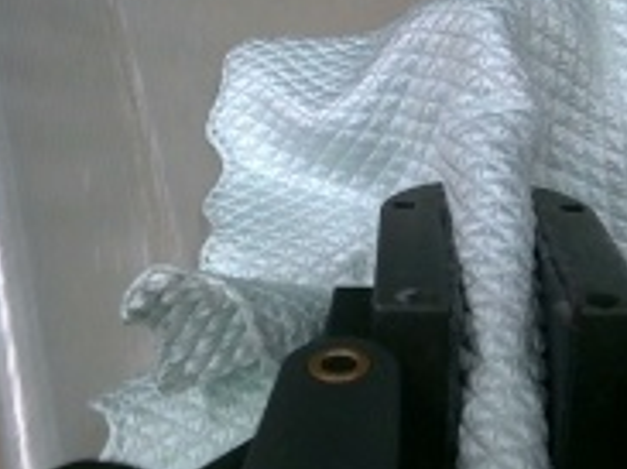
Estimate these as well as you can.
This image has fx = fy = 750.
Prompt: how far away is point x=289, y=398 from the camera in this shot
[A] 2.7 inches
[B] 0.6 inches
[C] 5.6 inches
[D] 1.3 inches
Response: A

Prompt: how far away is point x=604, y=159 from the camera in this shot
[A] 9.3 inches
[B] 5.6 inches
[C] 15.7 inches
[D] 26.2 inches
Response: B

Prompt: how far away is point x=135, y=73 from the camera in this shot
[A] 4.4 inches
[B] 14.3 inches
[C] 26.0 inches
[D] 7.9 inches
Response: B

Prompt: how far away is point x=299, y=419 from the camera in this shot
[A] 2.6 inches
[B] 3.9 inches
Response: A

Prompt: how far away is point x=159, y=152 from the camera in this shot
[A] 21.4 inches
[B] 8.8 inches
[C] 13.7 inches
[D] 33.4 inches
Response: C

Prompt: how far away is point x=145, y=59 from the camera in this shot
[A] 29.1 inches
[B] 10.2 inches
[C] 20.5 inches
[D] 14.5 inches
Response: D

Prompt: Tell me the distance between the camera and point x=186, y=25.
[A] 28.1 inches
[B] 14.7 inches
Response: B

Prompt: Point x=186, y=25 is how far from point x=145, y=59?
[A] 1.1 inches
[B] 0.2 inches
[C] 0.3 inches
[D] 0.6 inches
Response: A

